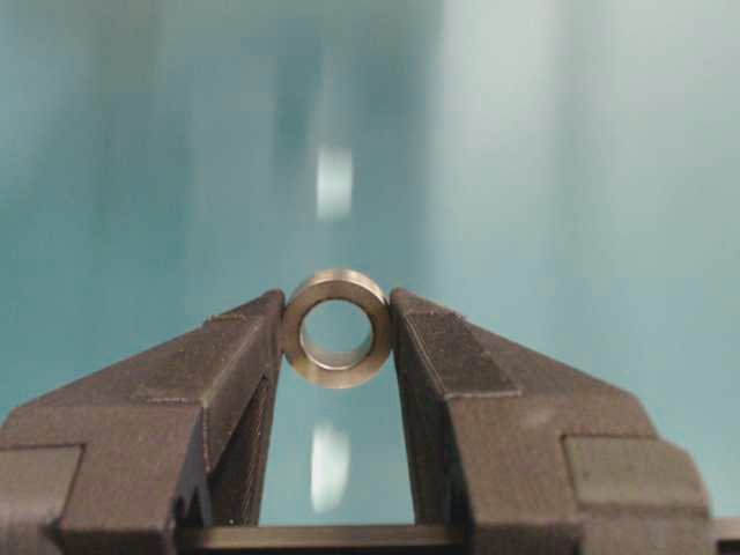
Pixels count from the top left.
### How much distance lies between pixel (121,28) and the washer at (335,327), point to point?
Roughly 5 inches in a straight line.

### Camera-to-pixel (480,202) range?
About 10 inches.

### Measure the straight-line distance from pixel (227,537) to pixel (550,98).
My estimate is 9 inches.

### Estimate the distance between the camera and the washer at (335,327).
About 10 inches.

